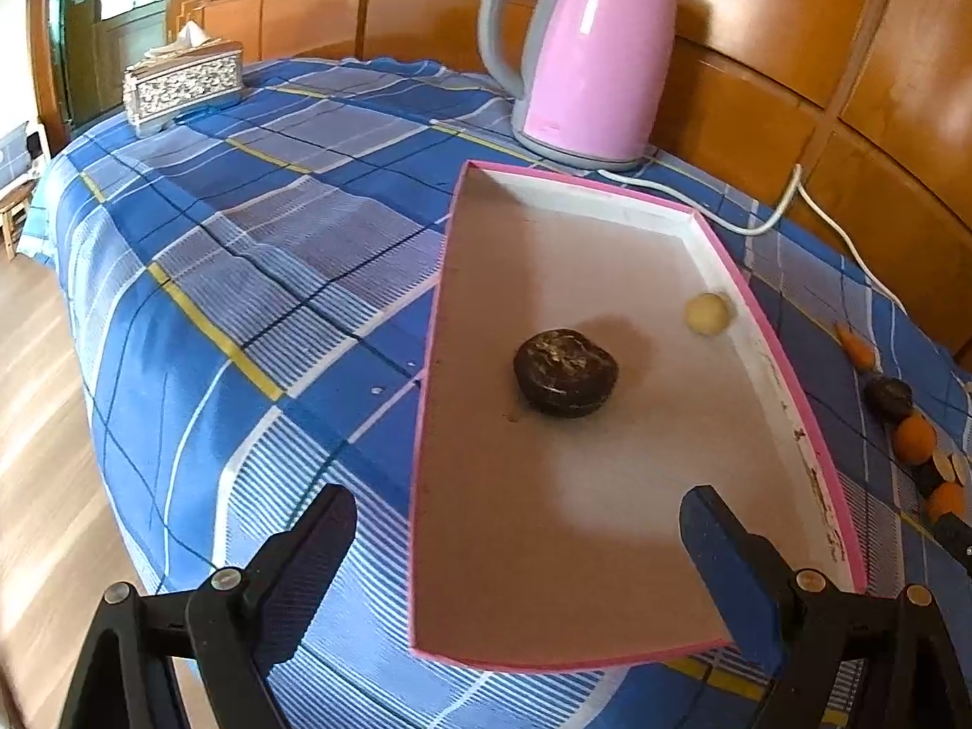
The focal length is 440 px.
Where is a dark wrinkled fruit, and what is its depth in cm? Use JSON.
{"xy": [565, 371], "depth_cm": 17.8}
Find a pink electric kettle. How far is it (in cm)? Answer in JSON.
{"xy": [592, 49], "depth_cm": 30.4}
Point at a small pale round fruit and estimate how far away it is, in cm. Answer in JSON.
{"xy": [708, 315], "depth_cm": 23.8}
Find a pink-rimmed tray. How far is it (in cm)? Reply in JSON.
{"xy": [761, 329], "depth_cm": 22.8}
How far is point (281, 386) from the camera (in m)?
0.17
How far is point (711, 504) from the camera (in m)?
0.10
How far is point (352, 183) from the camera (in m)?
0.30
